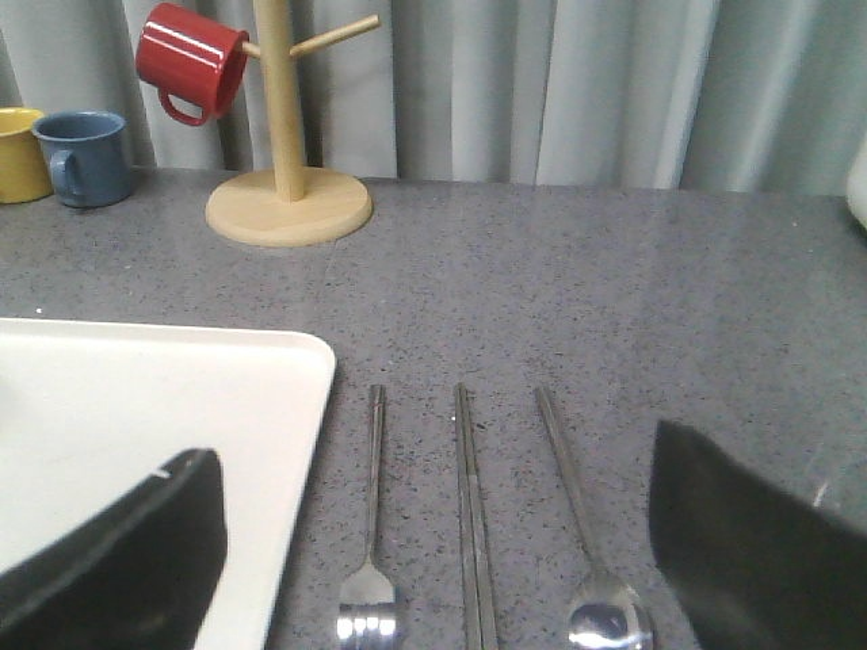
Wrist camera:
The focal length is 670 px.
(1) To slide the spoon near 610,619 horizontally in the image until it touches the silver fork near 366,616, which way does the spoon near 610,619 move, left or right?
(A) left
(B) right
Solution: A
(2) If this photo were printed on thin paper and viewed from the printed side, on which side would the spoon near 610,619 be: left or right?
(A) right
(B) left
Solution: A
